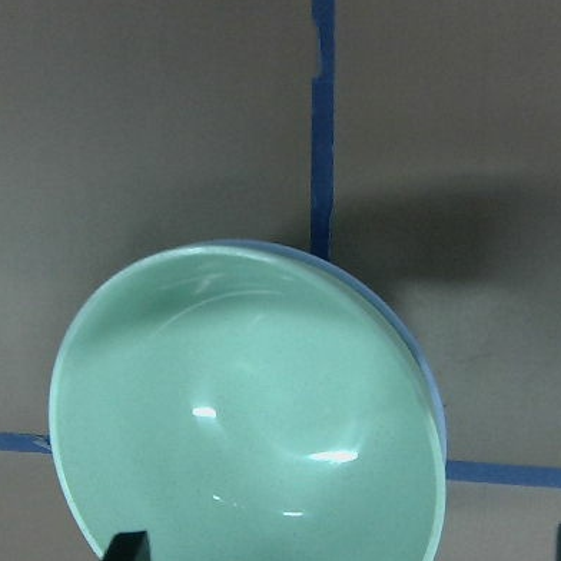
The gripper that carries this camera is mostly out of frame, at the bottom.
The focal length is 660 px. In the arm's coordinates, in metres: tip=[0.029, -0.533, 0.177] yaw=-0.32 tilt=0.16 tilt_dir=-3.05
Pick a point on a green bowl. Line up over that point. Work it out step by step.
Green bowl: at (252, 447)
Going straight down, the gripper lands at: (369, 386)
Error right in the image: about -0.052 m
Error up in the image: about -0.031 m
Image right, in the arm's axes = (cos(yaw), sin(yaw)) = (cos(-0.32), sin(-0.32)) = (0.949, -0.315)
Image up, in the arm's axes = (-sin(yaw), cos(yaw)) = (0.315, 0.949)
Move = error right * image right + error up * image up = -0.052 * (0.949, -0.315) + (-0.031) * (0.315, 0.949) = (-0.059, -0.013) m
Goal = tip + move = (0.029, -0.533) + (-0.059, -0.013) = (-0.030, -0.546) m
Distance to move = sqrt((-0.059)^2 + (-0.013)^2) = 0.060 m
Lined up already (within 0.02 m)? 0.060 >= 0.02, so no
